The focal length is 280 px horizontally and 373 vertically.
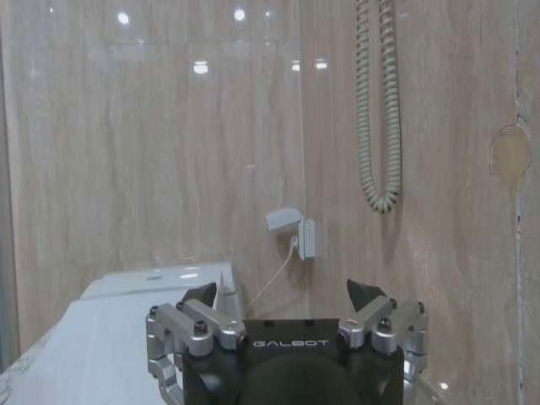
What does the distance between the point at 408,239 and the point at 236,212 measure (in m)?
0.70

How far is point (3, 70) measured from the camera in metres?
0.95

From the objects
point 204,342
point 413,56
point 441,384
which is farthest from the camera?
point 413,56

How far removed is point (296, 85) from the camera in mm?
1005

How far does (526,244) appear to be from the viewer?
0.19 m

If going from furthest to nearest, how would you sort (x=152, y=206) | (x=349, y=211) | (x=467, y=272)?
(x=152, y=206)
(x=349, y=211)
(x=467, y=272)

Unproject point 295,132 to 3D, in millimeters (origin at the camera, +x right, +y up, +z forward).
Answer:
(80, 206, 995)

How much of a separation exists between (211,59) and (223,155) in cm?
26.9

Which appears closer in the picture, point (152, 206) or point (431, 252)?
point (431, 252)

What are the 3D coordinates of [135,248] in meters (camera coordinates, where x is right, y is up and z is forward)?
(-0.483, -0.107, 0.954)

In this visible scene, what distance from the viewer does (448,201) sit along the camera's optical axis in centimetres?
27.2

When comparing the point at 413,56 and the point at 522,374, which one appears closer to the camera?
the point at 522,374

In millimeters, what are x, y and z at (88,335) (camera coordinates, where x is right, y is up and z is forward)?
(-367, -189, 537)

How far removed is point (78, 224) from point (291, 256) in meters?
0.74

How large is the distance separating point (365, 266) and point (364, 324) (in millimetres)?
377

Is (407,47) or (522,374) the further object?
(407,47)

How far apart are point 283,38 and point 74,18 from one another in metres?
0.75

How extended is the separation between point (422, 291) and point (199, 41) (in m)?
0.97

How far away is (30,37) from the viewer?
96.1 centimetres

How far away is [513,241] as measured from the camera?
0.666ft

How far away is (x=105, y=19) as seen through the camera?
979mm

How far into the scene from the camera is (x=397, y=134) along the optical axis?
33.7 centimetres

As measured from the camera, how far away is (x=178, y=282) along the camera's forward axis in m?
0.68
